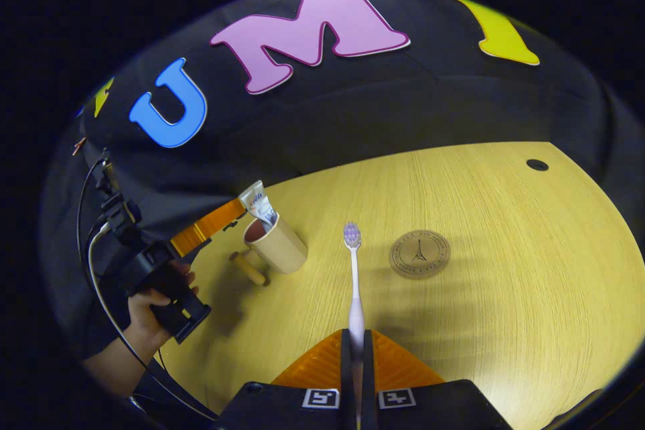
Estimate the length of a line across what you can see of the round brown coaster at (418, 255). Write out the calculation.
Actual size ≈ 9.3 cm
Edges: (390, 254), (450, 254)
Apparent size = 450 - 390 = 60 px
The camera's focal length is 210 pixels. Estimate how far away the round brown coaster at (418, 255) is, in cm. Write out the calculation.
Distance = focal length × actual size / apparent size = 210 × 9.3 / 60 = 32.6 cm
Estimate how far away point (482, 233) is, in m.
0.29
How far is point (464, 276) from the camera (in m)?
0.26
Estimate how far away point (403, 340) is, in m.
0.23
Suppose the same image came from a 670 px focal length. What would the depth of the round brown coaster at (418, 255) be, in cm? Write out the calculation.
Distance = focal length × actual size / apparent size = 670 × 9.3 / 60 = 103.9 cm
